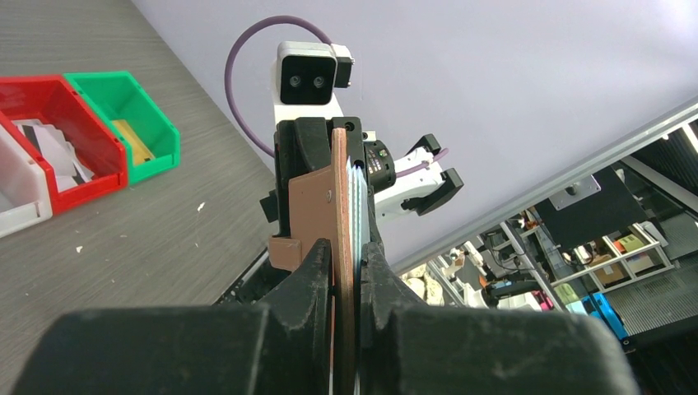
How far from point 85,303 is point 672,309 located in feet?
17.298

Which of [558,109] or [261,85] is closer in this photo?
[558,109]

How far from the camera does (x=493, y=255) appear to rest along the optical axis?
1047 mm

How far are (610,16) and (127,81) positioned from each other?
911 millimetres

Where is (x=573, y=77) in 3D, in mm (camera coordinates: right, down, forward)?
(467, -254, 733)

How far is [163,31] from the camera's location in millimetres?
913

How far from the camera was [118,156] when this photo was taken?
0.540 meters

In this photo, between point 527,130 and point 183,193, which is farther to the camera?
point 527,130

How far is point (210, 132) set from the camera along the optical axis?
847 millimetres

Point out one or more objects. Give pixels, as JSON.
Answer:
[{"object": "holder", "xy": [339, 189]}]

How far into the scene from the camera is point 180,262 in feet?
1.977

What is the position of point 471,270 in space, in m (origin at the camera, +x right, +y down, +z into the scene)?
(0.548, 0.315, 1.588)

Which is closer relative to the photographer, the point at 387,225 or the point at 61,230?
the point at 61,230

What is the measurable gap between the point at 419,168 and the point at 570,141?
1.605 ft

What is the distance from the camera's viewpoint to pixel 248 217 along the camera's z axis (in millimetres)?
794

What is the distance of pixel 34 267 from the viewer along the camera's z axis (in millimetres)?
441

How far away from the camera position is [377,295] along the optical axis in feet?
0.272

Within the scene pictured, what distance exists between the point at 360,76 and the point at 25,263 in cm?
69.4
